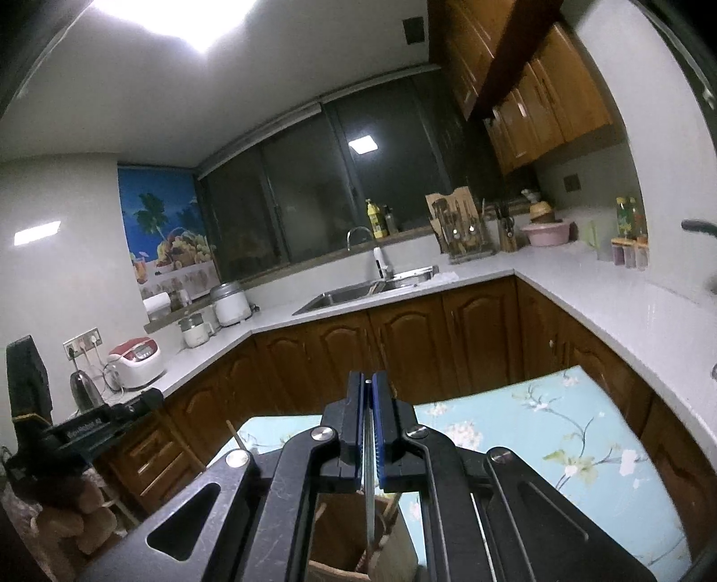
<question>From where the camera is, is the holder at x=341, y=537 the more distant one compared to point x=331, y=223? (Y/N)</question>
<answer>N</answer>
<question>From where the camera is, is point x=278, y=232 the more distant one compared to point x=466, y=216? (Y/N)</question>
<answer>Y</answer>
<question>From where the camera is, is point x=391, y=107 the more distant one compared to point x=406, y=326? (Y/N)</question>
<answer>Y</answer>
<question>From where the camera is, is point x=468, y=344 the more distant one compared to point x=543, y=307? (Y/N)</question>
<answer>Y</answer>
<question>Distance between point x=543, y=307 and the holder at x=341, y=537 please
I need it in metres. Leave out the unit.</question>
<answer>0.93</answer>
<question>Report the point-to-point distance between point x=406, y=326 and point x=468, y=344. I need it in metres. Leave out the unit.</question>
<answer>0.32</answer>
